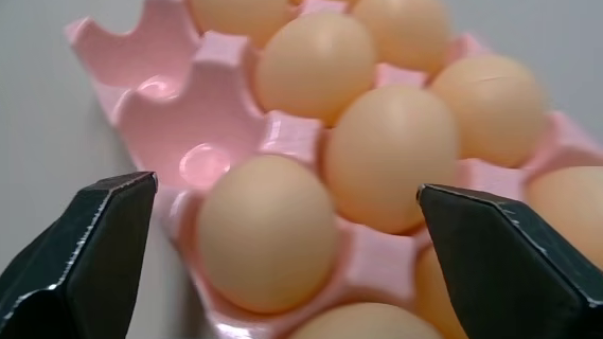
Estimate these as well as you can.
> Confirm or deny: the egg located at (266, 233) is wider than 5.7 cm. (Y/N)
N.
> How far away does the egg located at (266, 233) sit from the point where this was shot? [cm]
About 10.8 cm.
